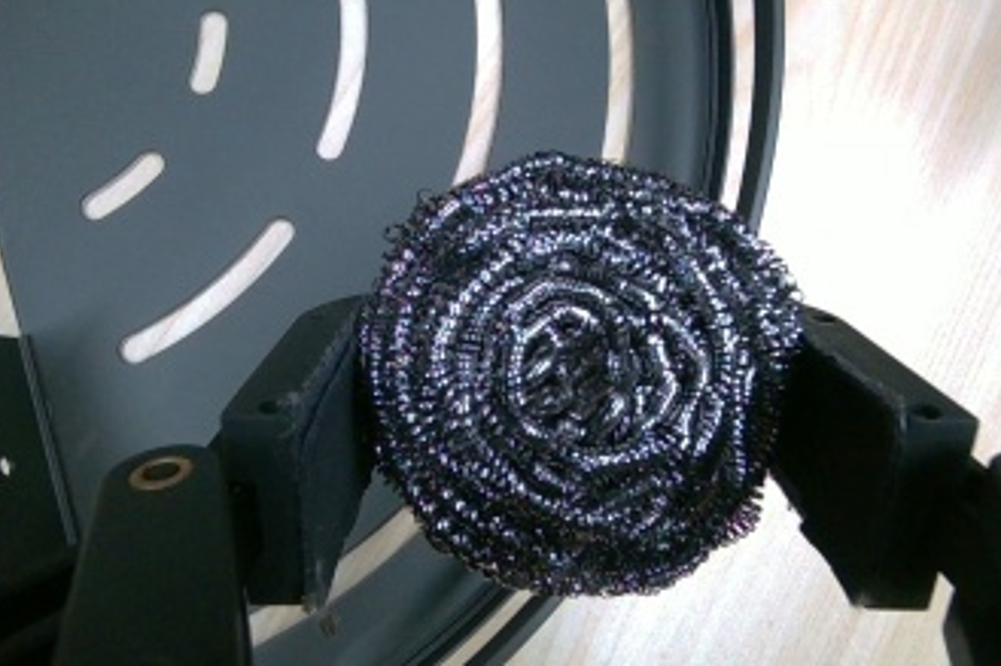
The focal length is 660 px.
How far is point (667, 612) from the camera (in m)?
0.182
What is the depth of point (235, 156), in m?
0.187
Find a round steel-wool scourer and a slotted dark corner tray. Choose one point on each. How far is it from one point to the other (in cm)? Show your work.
Round steel-wool scourer: pixel (582, 326), depth ≈ 8.0 cm
Slotted dark corner tray: pixel (71, 41), depth ≈ 18.7 cm
Gap in the image plane ≈ 15.4 cm
Depth gap = 18.7 − 8.0 = 10.7 cm
Distance = √(gap in the image plane² + depth gap²) = √(15.4² + 10.7²) = 18.8 cm
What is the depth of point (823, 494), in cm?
8.2
